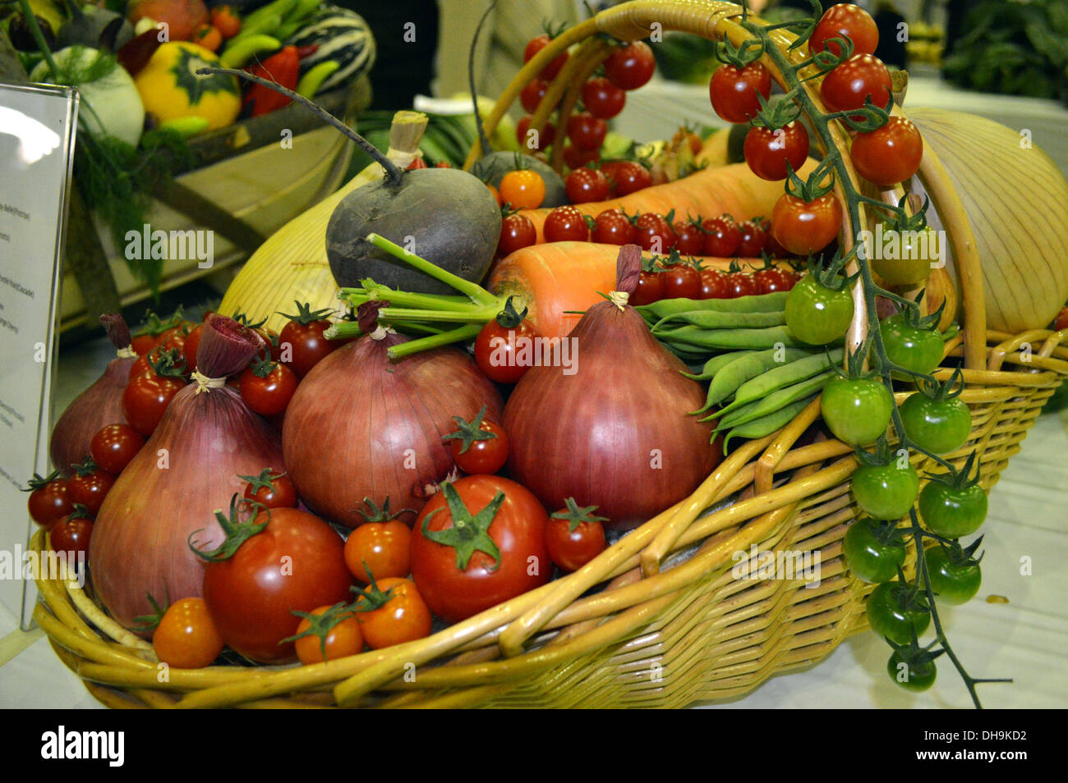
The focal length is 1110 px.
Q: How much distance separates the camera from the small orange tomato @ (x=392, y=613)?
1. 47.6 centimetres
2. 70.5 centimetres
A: 1. 47.6 centimetres
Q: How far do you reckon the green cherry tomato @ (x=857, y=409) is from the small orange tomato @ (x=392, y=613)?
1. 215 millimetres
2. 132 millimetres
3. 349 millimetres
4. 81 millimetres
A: 1. 215 millimetres
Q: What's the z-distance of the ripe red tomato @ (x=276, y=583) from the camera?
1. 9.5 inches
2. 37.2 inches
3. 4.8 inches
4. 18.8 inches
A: 4. 18.8 inches
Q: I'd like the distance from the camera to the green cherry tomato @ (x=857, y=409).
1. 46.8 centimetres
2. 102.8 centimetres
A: 1. 46.8 centimetres
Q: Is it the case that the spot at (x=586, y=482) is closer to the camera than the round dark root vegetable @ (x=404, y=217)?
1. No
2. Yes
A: 2. Yes
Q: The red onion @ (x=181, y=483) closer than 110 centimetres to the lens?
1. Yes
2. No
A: 1. Yes
